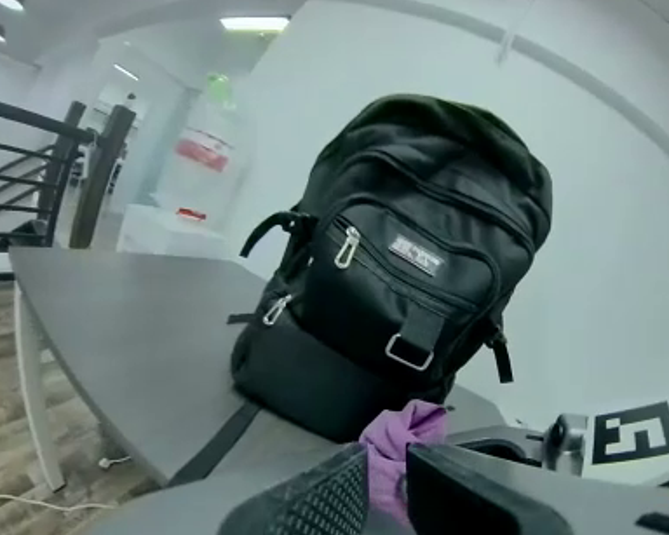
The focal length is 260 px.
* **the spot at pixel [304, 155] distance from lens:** 1.060 m.
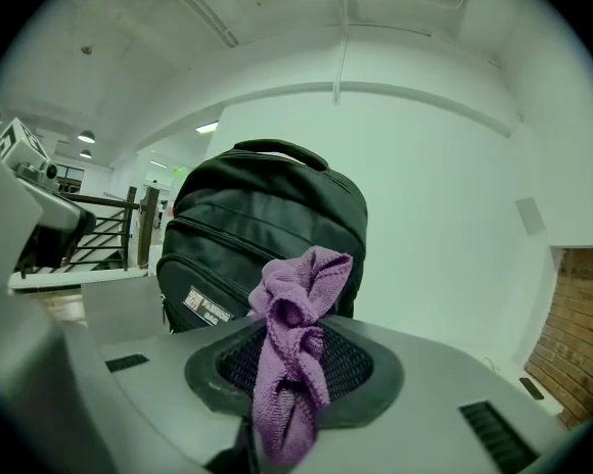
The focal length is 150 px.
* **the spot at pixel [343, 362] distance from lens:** 0.065 m.
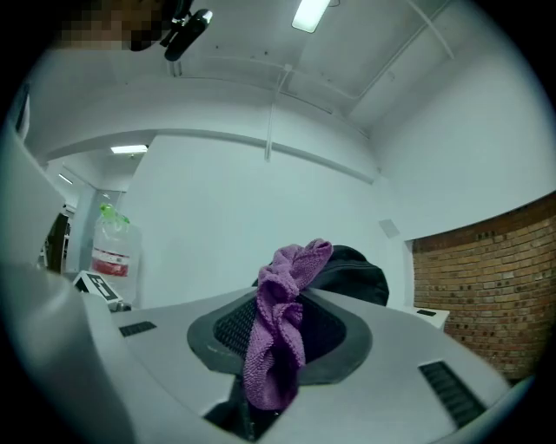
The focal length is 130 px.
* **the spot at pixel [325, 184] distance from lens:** 1.101 m.
